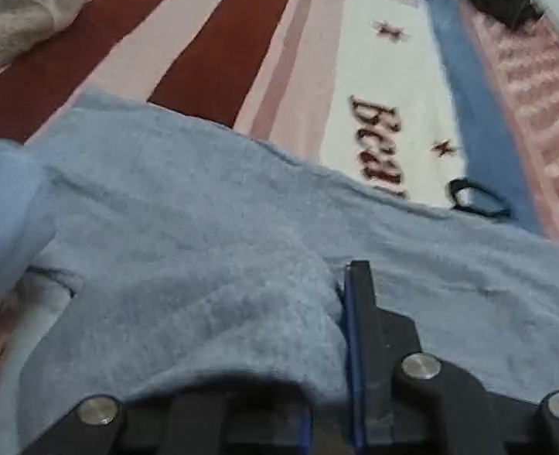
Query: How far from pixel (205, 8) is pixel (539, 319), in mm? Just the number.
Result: 451
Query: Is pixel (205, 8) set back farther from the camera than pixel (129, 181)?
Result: Yes
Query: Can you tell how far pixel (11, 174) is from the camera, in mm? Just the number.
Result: 159
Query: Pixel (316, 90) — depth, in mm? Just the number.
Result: 430
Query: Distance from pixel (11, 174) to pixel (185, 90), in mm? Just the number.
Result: 240
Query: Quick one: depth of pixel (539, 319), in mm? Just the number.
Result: 292
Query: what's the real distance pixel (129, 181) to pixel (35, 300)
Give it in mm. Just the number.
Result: 110
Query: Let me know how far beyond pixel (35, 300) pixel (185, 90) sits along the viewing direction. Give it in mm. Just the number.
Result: 173
